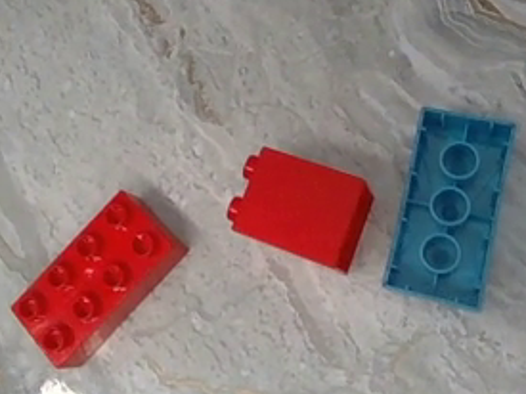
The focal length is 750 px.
**From this photo, how wide is the long red lego at (100, 278)?
1. 0.9 centimetres
2. 3.5 centimetres
3. 1.8 centimetres**
2. 3.5 centimetres

**Along whichever side is longest, how long is the long red lego at (100, 278)?
1. 4.0 centimetres
2. 6.4 centimetres**
2. 6.4 centimetres

**i need the depth for the loose blue lego at (450, 205)
1. 11.7 centimetres
2. 25.0 centimetres
3. 53.6 centimetres
4. 5.5 centimetres**
2. 25.0 centimetres

**How much distance separates the camera from the short red lego at (305, 205)?
1. 15.0 centimetres
2. 25.3 centimetres**
2. 25.3 centimetres

